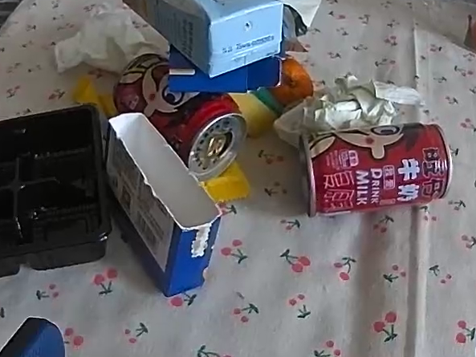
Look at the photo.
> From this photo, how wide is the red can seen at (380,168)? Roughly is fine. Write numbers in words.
Five centimetres
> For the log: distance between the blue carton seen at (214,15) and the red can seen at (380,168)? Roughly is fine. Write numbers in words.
Twelve centimetres
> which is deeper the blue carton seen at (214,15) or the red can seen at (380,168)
The red can
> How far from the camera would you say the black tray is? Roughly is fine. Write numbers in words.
Twenty-seven centimetres
